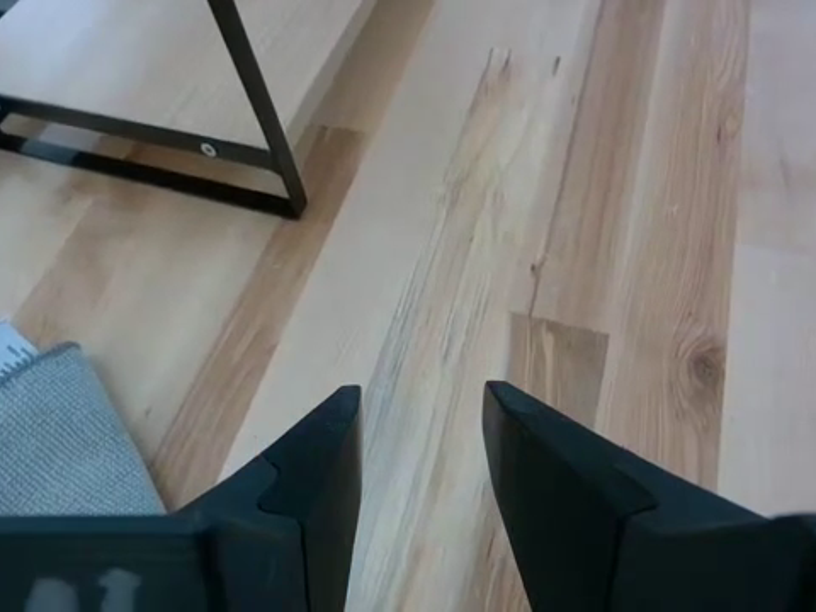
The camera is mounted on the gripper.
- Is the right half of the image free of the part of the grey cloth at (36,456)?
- yes
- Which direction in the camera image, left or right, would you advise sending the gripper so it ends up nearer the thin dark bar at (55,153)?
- left
